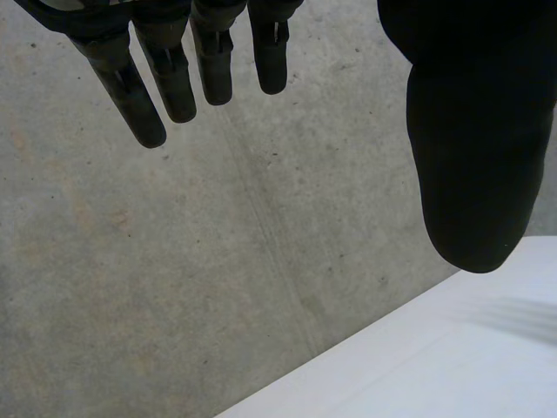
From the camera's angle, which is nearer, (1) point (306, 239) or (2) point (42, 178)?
(2) point (42, 178)

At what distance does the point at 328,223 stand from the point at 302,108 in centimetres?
25.8

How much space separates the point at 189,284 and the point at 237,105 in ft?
1.209

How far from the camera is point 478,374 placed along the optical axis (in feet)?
1.563

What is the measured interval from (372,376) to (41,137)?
2.285ft

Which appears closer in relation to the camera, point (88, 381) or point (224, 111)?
point (88, 381)

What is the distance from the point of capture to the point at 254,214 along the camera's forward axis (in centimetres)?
69.6

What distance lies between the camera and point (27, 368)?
55.3cm

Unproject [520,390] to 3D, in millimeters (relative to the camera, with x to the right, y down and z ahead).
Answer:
(300, 223, 423)

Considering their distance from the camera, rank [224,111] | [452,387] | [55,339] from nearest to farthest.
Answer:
[452,387]
[55,339]
[224,111]

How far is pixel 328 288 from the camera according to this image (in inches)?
28.99

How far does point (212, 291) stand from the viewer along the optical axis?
657 millimetres

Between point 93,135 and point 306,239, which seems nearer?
point 93,135

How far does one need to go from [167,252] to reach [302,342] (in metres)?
0.331

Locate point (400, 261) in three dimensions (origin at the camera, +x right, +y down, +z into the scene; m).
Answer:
(0.285, 0.117, 0.801)

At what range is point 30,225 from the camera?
568 millimetres

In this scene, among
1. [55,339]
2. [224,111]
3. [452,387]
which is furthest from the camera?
[224,111]

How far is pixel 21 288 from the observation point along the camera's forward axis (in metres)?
0.558

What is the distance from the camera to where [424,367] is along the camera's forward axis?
0.536 meters

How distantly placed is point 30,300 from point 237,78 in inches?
21.74

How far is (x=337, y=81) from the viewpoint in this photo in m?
0.782

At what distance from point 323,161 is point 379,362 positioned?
41.6 centimetres

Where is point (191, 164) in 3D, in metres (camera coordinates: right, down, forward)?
(-0.171, -0.093, 0.662)
